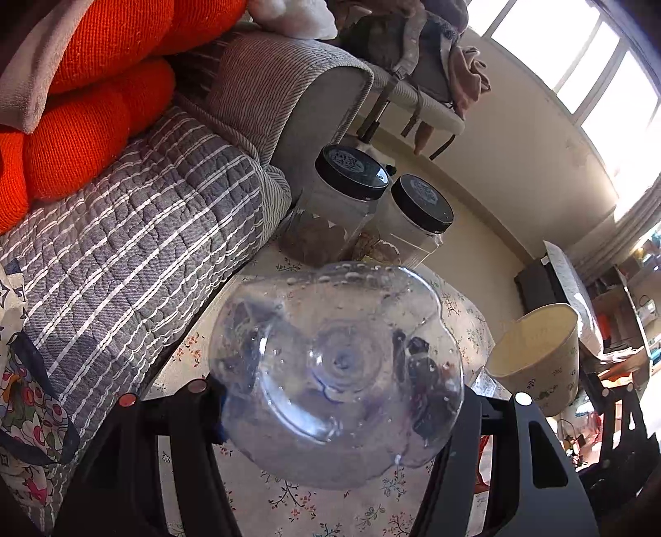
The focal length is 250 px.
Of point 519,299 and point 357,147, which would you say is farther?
point 519,299

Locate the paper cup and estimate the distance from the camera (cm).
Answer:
[537,355], 11.7 cm

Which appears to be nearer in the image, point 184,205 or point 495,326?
point 184,205

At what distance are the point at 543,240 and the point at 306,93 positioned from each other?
2011 mm

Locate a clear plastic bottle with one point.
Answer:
(336, 378)

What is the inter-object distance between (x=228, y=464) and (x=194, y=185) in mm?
277

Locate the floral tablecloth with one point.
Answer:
(289, 504)

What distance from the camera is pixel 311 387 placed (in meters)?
0.08

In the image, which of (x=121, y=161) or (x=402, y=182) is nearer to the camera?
(x=121, y=161)

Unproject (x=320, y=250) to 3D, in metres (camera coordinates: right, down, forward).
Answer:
(-0.007, -0.032, 0.353)

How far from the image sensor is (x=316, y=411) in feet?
0.25

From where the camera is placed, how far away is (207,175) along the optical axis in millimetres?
215

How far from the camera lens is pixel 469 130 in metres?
1.24

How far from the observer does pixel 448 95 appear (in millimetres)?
666

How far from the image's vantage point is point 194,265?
0.21 metres

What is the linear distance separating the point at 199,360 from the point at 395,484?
28.5cm

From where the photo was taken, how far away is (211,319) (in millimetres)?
270

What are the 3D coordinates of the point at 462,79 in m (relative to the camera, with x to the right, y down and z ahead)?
(0.491, -0.697, 0.612)

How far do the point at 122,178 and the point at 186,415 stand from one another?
0.22 metres

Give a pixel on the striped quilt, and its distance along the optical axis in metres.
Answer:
(136,248), 0.160 metres

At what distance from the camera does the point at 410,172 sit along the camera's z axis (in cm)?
141.0
